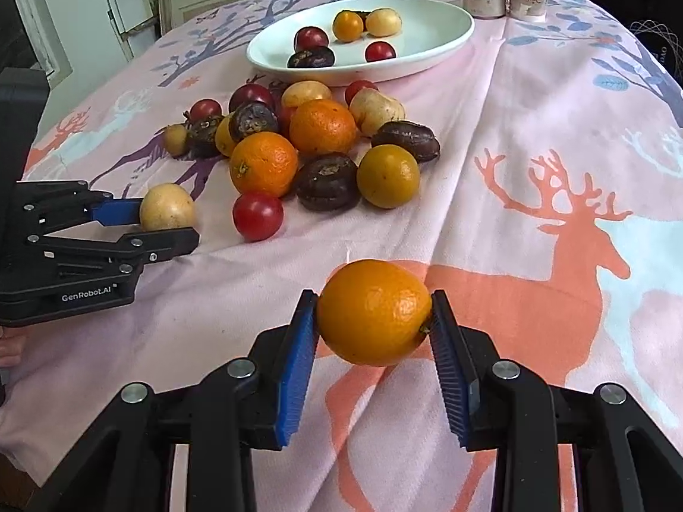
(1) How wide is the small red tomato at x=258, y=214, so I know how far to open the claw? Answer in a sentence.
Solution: It's about 0.030m across.
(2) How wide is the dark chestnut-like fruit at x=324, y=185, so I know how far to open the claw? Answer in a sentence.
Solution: It's about 0.039m across.
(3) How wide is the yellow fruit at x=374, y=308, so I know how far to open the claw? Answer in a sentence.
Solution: It's about 0.034m across.
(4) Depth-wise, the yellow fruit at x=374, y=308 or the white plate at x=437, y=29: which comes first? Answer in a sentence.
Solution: The yellow fruit is in front.
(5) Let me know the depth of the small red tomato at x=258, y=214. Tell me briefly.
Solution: Estimated at 0.203m.
